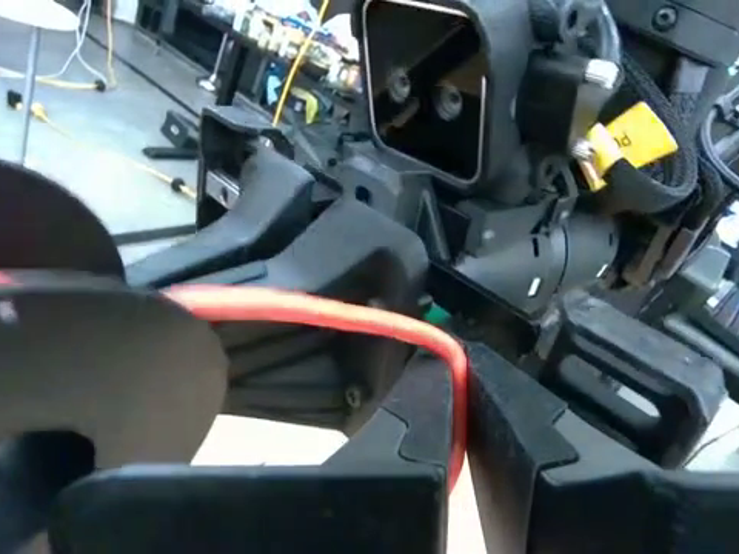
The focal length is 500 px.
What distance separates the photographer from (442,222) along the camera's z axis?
0.14 m

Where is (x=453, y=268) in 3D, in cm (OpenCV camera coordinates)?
(2.2, -0.2, 12.7)

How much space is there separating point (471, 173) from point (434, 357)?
0.06m

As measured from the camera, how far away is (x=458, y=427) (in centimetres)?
9.0

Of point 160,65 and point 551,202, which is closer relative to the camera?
point 551,202

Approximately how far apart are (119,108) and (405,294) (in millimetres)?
3478

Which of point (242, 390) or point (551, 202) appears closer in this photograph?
point (242, 390)

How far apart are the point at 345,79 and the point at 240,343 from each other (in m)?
2.26

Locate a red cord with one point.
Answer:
(362, 322)

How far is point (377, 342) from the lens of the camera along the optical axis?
0.12 metres

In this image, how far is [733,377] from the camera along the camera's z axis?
73.9 centimetres

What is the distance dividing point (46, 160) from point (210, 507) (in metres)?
2.69

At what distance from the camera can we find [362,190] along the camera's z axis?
0.459 feet

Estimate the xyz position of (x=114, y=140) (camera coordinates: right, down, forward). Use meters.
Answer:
(-1.339, -0.718, 2.701)

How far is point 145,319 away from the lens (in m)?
0.06

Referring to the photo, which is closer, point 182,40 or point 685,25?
point 685,25

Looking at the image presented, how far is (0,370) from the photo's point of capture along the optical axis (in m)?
0.05

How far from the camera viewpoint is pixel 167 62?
13.774 ft
